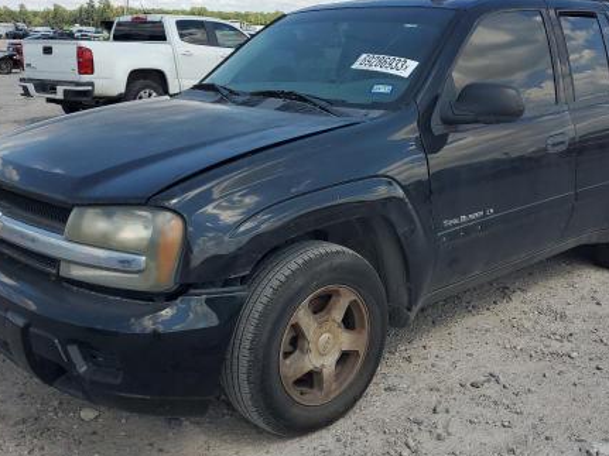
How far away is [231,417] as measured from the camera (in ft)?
10.7

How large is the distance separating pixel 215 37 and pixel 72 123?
10007mm

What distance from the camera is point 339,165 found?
2938mm

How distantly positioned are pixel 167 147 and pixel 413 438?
1531 millimetres

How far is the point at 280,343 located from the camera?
9.11 ft

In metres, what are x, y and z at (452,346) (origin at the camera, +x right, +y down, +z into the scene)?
(0.78, 0.63, 3.91)

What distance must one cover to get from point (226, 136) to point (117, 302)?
82cm

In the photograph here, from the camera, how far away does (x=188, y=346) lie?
2.59 metres

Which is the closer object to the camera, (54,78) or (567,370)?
(567,370)

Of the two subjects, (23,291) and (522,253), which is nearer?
(23,291)

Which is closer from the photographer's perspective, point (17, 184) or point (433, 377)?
point (17, 184)

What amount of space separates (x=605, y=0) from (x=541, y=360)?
247 centimetres

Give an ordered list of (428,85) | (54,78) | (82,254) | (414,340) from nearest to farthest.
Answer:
(82,254), (428,85), (414,340), (54,78)

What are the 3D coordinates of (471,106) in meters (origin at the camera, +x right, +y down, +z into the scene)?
(0.74, -0.54, 3.26)

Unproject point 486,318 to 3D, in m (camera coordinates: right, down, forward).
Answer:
(1.05, 0.52, 4.27)

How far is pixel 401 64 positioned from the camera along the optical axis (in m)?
3.44

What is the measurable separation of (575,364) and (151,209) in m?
2.31

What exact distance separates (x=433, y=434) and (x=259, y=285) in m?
1.01

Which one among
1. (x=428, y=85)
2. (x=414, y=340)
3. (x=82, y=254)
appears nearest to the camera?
(x=82, y=254)

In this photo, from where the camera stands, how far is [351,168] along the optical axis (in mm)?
2963

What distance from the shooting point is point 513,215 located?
3.70 m

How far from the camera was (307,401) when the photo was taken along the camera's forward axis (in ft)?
9.79

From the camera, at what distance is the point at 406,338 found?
4012 mm
